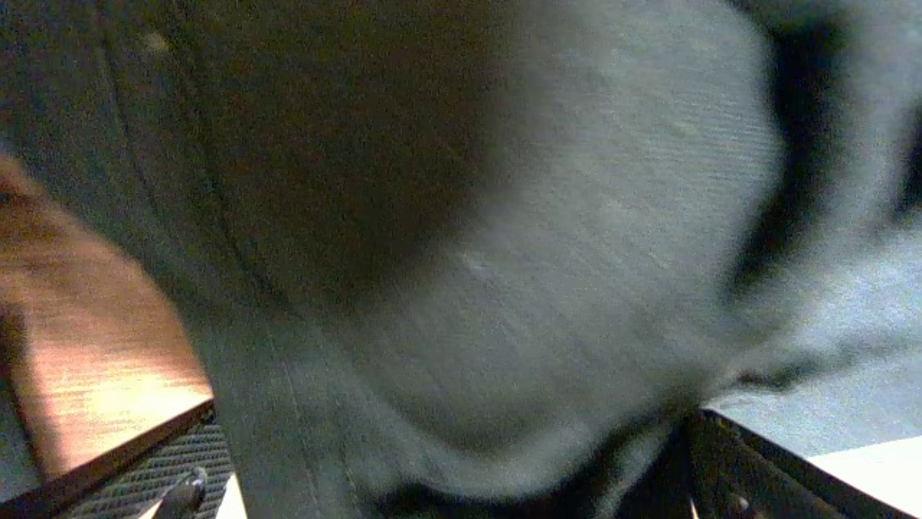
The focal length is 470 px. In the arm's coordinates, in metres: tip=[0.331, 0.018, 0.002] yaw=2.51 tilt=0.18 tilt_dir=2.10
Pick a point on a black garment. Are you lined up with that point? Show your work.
Black garment: at (487, 343)
Spot straight below the gripper: (453, 402)
Gap right in the image ≈ 0.008 m
Gap up in the image ≈ 0.013 m
Image right, in the arm's axes = (cos(yaw), sin(yaw)) = (cos(2.51), sin(2.51)) = (-0.807, 0.590)
Image up, in the arm's axes = (-sin(yaw), cos(yaw)) = (-0.590, -0.807)
Move = gap right × image right + gap up × image up = 0.008 × (-0.807, 0.590) + 0.013 × (-0.590, -0.807) = (-0.014, -0.006) m
Target = tip + move = (0.331, 0.018) + (-0.014, -0.006) = (0.317, 0.012) m
Distance to move = √((-0.014)² + (-0.006)²) = 0.015 m
Lined up (within 0.02 m)? 0.015 < 0.02, so yes
